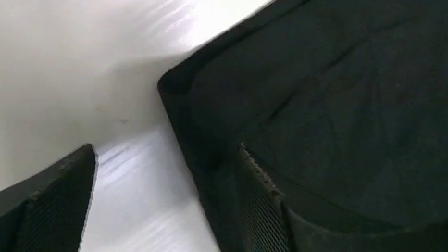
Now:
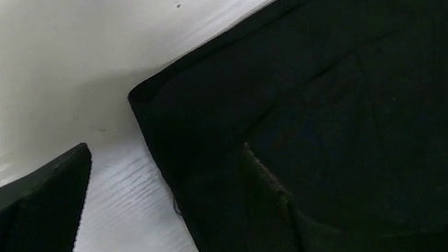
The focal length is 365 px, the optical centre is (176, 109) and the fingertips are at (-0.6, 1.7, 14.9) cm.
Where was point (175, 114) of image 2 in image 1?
[203, 102]
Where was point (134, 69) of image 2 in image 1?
[163, 55]
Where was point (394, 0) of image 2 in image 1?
out of view
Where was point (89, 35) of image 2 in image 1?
[117, 19]
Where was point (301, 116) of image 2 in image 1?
[317, 103]
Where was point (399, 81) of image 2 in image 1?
[404, 67]
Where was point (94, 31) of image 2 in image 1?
[122, 14]
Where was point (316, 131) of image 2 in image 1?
[329, 117]
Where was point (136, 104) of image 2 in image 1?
[164, 93]
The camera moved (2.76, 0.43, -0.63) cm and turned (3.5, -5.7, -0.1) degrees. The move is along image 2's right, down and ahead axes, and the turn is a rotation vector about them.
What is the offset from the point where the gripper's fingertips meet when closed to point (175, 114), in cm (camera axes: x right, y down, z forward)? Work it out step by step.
Same point in image 1: (203, 102)
Lens distortion: small
Corrected for the turn = (203, 102) rotated by (-3.5, 5.7, 0.1) degrees = (240, 124)
Shift in x = 240 - 175 = 65 px
Pixels from centre = 240 - 176 = 64 px
Depth = (focal length * move right - pixels from centre * move ahead) / shift = (365 * 2.76 - 64 * (-0.63)) / 65 = (1007.4 - (-40.32)) / 65 = 1047.72 / 65 = 16.1 cm
Right of the camera = (x - centre x) * depth / focal length = (175 - 176) * 16.1 / 365 = 0.0 cm
Down from the camera = (y - centre y) * depth / focal length = (114 - 109) * 16.1 / 365 = 0.2 cm
From the fingertips = (right, down, depth) - fingertips = (0.0, 0.2, 16.1) - (-0.6, 1.7, 14.9) = (0.6, -1.5, 1.2) cm
If I closed now, would that point be between the fingertips? no
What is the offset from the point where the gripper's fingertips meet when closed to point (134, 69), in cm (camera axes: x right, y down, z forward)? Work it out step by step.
Same point in image 1: (163, 55)
Lens distortion: small
Corrected for the turn = (163, 55) rotated by (-3.5, 5.7, 0.1) degrees = (199, 78)
Shift in x = 199 - 134 = 65 px
Pixels from centre = 199 - 176 = 23 px
Depth = (focal length * move right - pixels from centre * move ahead) / shift = (365 * 2.76 - 23 * (-0.63)) / 65 = (1007.4 - (-14.49)) / 65 = 1021.89 / 65 = 15.7 cm
Right of the camera = (x - centre x) * depth / focal length = (134 - 176) * 15.7 / 365 = -1.8 cm
Down from the camera = (y - centre y) * depth / focal length = (69 - 109) * 15.7 / 365 = -1.7 cm
From the fingertips = (right, down, depth) - fingertips = (-1.8, -1.7, 15.7) - (-0.6, 1.7, 14.9) = (-1.2, -3.4, 0.8) cm
If I closed now, would that point be between the fingertips? no
